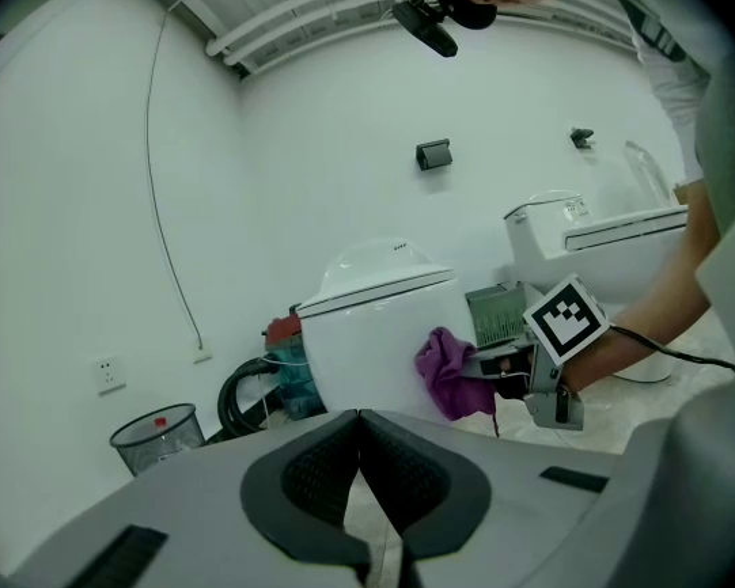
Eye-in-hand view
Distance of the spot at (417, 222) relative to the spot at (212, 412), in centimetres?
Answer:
~129.1 centimetres
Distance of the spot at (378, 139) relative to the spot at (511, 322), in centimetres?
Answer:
~121.1 centimetres
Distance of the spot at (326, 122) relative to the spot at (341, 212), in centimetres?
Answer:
~67.4 centimetres
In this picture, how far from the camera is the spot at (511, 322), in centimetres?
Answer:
72.3 centimetres from the camera.
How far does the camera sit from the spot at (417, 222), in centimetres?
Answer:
Roughly 107.7 centimetres from the viewpoint.
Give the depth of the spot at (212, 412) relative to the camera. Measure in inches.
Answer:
Depth: 22.5 inches.
